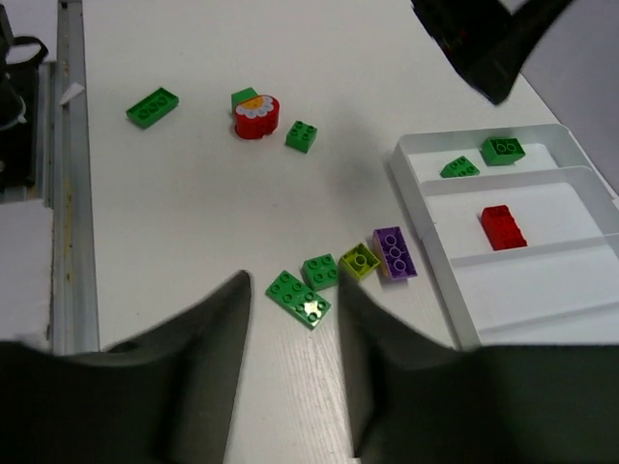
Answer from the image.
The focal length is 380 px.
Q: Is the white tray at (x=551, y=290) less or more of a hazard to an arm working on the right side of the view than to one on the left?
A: more
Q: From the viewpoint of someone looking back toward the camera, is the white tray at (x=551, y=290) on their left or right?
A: left
